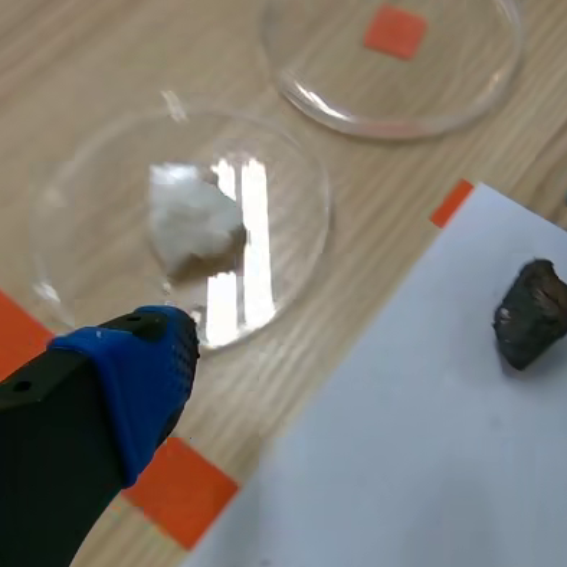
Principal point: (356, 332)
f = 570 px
<question>Estimate the offset from the camera to the dark brown mineral in centimeters, expressed along x forward, y right, z up.</question>
<answer>(14.1, 4.4, 0.4)</answer>
